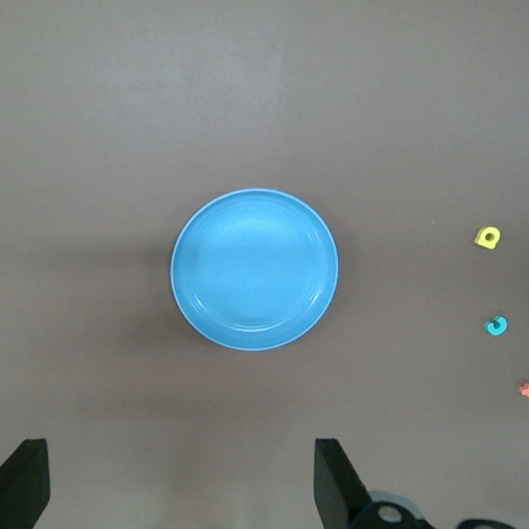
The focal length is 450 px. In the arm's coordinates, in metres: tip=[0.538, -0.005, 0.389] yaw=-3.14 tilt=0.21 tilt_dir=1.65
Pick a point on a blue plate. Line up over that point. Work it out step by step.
Blue plate: pixel (255, 254)
Spot straight below the gripper: (196, 234)
Gap right in the image: about 0.071 m
Gap up in the image: about -0.027 m
Image right, in the arm's axes = (cos(yaw), sin(yaw)) = (cos(-3.14), sin(-3.14)) = (-1.000, -0.002)
Image up, in the arm's axes = (-sin(yaw), cos(yaw)) = (0.002, -1.000)
Move = gap right * image right + gap up * image up = 0.071 * (-1.000, -0.002) + (-0.027) * (0.002, -1.000) = (-0.071, 0.027) m
Target = tip + move = (0.538, -0.005) + (-0.071, 0.027) = (0.467, 0.022) m
Distance to move = sqrt((-0.071)^2 + 0.027^2) = 0.076 m
Lined up before the move (within 0.02 m)? 0.076 >= 0.02, so no
